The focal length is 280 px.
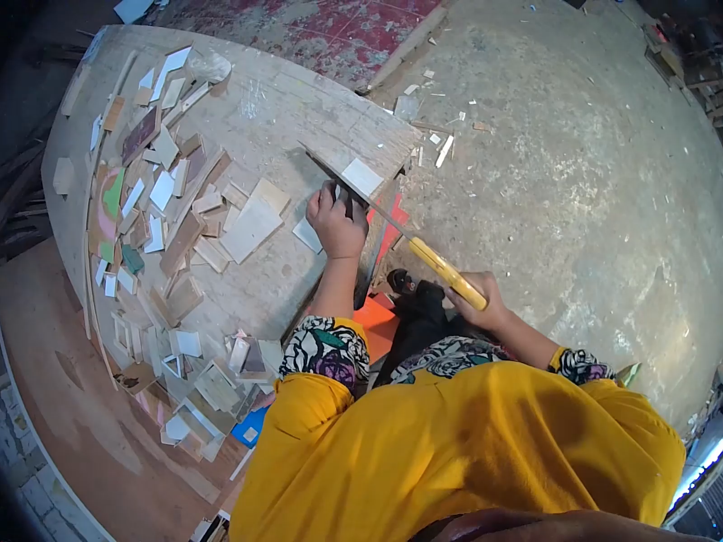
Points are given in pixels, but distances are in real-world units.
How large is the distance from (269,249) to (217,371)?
12.52 inches

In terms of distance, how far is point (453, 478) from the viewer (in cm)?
15.7

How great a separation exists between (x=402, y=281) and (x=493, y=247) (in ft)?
1.422

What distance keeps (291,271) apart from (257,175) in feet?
0.678

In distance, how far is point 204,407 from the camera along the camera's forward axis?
0.579 m

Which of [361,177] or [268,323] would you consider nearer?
[361,177]

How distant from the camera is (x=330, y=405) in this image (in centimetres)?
28.9

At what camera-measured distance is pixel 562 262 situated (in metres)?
1.063

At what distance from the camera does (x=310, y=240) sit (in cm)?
50.4

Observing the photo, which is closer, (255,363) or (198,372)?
(255,363)

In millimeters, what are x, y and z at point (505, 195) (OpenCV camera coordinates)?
(616, -333, 1062)

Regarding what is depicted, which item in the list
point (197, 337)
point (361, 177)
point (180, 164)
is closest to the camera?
point (361, 177)

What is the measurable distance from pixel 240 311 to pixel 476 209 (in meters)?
1.005

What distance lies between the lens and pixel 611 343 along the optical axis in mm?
1053

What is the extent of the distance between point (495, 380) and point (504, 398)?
3.5 centimetres

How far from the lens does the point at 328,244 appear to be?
1.499ft

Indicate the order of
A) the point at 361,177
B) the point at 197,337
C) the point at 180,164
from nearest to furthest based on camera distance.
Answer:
1. the point at 361,177
2. the point at 180,164
3. the point at 197,337

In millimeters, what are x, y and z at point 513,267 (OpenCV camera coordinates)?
(675, -18, 1114)

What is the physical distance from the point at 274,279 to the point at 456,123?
1.021 metres

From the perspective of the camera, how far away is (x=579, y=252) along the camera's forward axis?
103.9cm

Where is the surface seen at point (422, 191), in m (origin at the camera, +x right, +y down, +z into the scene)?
(0.257, -0.346, 1.146)

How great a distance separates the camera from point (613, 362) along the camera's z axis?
1.075 metres
